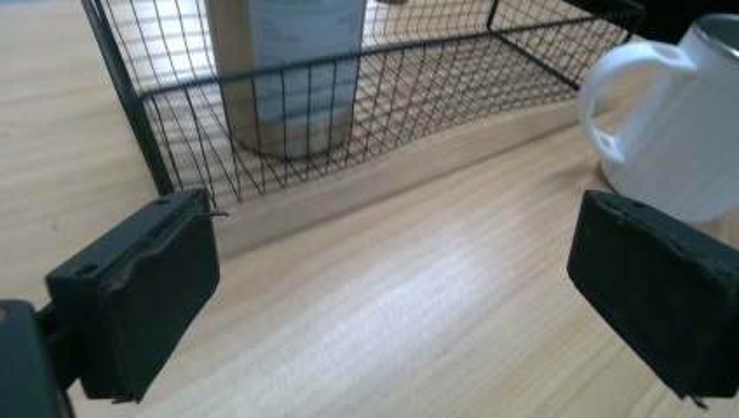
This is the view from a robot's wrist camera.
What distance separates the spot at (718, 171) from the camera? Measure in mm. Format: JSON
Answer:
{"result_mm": 214}
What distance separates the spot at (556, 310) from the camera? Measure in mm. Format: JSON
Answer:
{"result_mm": 194}
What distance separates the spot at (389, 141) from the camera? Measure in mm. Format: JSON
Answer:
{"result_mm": 270}
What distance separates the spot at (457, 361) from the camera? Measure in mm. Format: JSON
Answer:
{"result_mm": 171}
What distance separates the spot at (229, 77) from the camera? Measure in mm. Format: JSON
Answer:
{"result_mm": 153}
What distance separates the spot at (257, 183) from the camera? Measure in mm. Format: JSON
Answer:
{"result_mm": 229}
